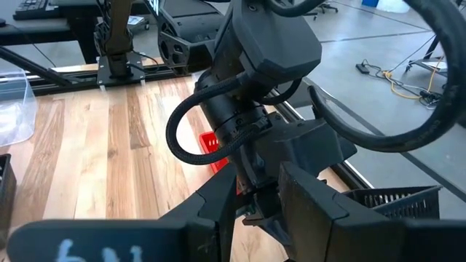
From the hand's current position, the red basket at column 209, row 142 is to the left.
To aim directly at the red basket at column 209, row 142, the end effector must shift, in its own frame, down.
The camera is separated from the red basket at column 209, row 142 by 44cm.
